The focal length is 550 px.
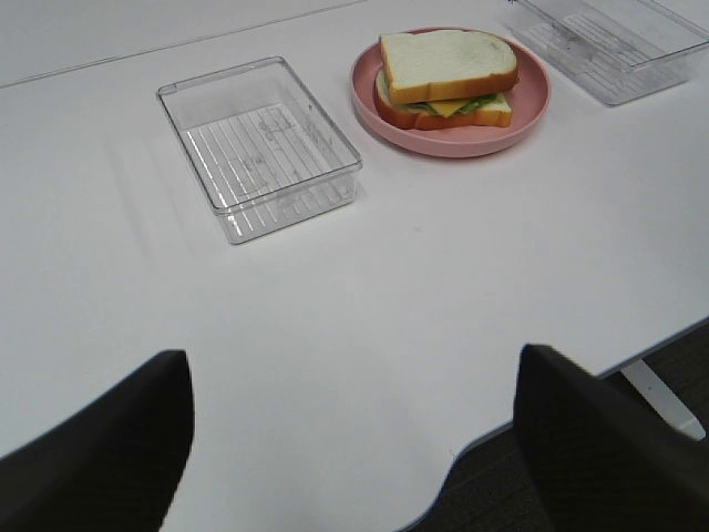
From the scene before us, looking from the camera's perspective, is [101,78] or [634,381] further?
[634,381]

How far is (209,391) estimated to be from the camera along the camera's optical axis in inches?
15.08

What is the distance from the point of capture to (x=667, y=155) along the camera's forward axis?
545 millimetres

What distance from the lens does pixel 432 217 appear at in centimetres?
49.1

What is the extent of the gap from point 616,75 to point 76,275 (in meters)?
0.55

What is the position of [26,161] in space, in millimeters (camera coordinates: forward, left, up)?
(540, 319, 79)

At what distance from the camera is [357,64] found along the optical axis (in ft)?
1.98

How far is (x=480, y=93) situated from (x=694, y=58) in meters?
0.25

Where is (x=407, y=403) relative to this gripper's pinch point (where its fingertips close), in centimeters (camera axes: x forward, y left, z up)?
(25.6, -3.8, -8.0)

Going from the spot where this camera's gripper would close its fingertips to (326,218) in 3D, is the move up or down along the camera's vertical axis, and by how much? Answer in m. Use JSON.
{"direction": "up", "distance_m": 0.052}

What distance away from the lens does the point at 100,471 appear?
0.259 feet

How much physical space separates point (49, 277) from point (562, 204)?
445mm

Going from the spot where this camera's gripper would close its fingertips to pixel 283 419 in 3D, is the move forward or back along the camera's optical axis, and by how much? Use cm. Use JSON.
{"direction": "forward", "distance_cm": 24.9}

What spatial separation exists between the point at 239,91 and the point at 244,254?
20.2cm

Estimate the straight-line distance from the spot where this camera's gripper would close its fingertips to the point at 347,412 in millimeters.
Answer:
266

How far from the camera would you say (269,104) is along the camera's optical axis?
0.60 m

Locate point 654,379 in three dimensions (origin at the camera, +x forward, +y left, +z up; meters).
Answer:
(1.174, -0.642, -0.293)

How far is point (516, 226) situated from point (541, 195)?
49mm

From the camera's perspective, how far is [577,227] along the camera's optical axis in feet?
1.58

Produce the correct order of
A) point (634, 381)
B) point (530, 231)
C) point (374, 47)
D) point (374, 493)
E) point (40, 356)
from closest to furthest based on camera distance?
point (374, 493), point (40, 356), point (530, 231), point (374, 47), point (634, 381)

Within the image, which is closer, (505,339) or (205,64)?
(505,339)

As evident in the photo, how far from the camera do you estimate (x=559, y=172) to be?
1.737 ft

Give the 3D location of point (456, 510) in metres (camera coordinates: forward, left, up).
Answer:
(1.064, -0.202, -0.518)

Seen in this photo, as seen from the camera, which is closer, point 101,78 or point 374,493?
point 374,493

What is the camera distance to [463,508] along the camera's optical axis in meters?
1.07

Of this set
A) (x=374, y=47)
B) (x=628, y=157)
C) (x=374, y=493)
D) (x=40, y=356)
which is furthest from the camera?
(x=374, y=47)

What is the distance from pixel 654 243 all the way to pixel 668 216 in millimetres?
39
